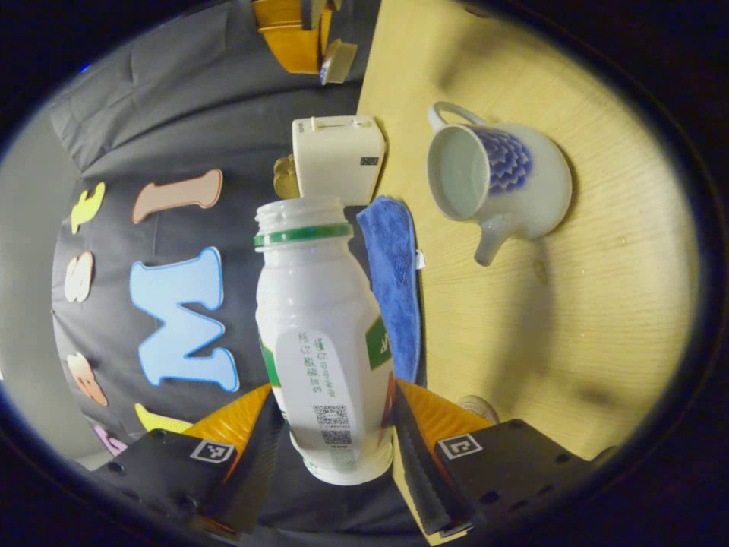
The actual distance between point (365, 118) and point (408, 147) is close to 156mm.
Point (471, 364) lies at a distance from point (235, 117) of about 998mm.
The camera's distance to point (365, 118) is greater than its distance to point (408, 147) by 69mm.
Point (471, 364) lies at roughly 247mm from the camera.
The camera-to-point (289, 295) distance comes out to 81mm.
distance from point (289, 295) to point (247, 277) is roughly 496mm
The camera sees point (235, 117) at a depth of 594mm.
